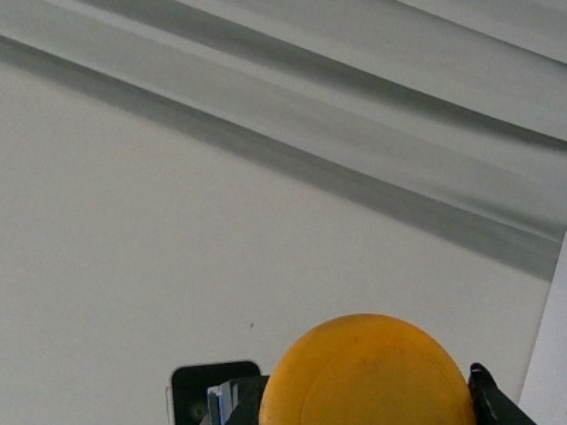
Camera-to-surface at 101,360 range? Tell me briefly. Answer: The surface at 101,360 sits 79.1 cm from the camera.
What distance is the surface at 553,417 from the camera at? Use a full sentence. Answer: The range from the camera to the surface at 553,417 is 68.9 cm.
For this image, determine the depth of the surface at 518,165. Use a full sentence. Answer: The surface at 518,165 lies at roughly 73.1 cm from the camera.
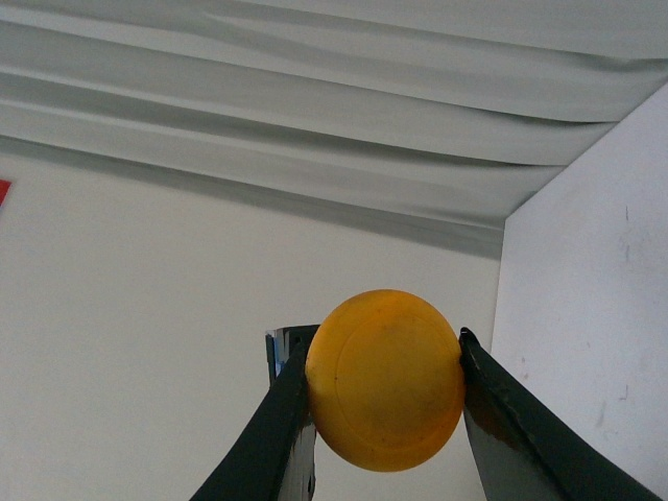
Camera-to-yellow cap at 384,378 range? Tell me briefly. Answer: The yellow cap at 384,378 sits 8.5 cm from the camera.
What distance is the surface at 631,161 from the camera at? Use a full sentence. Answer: The range from the camera to the surface at 631,161 is 49.9 cm.
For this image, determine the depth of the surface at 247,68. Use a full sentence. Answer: The surface at 247,68 lies at roughly 52.4 cm from the camera.
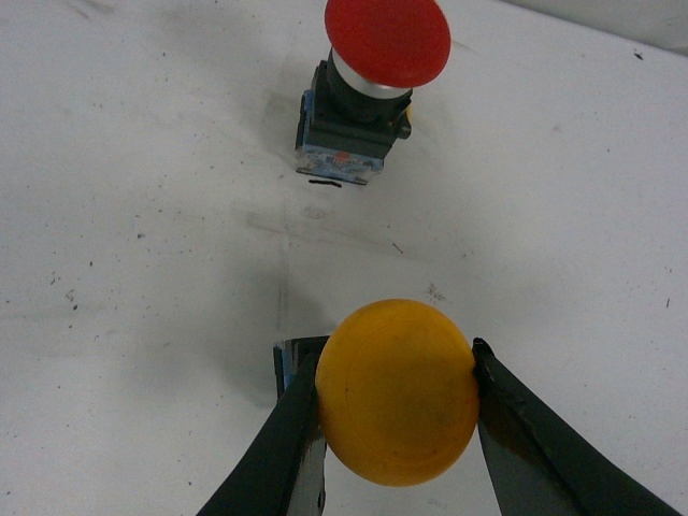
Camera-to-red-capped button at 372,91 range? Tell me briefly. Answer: The red-capped button at 372,91 sits 12.9 cm from the camera.
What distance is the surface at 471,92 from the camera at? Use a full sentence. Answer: The range from the camera to the surface at 471,92 is 22.0 cm.
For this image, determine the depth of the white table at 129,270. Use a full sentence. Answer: The white table at 129,270 lies at roughly 15.9 cm from the camera.
